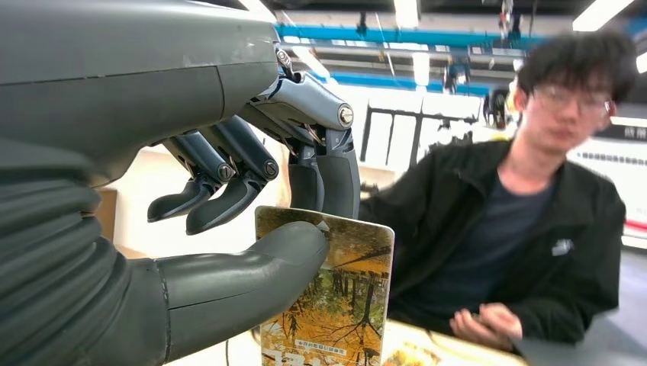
Operator: Please determine how far apart the spot at column 141, row 221 and the spot at column 458, row 179 are. I need it in inches. Format: JSON
Robot: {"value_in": 28.7}
Operator: What depth does the camera see the spot at column 458, row 179 at (inches)? Format: JSON
Robot: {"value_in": 29.9}
Operator: how far away is the spot at column 453, row 177 from the camera in this shot
I need it in inches. Format: JSON
Robot: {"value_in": 30.1}
Operator: does the spot at column 616, row 232 sit further than 20 inches away from the lens
Format: JSON
Robot: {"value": true}
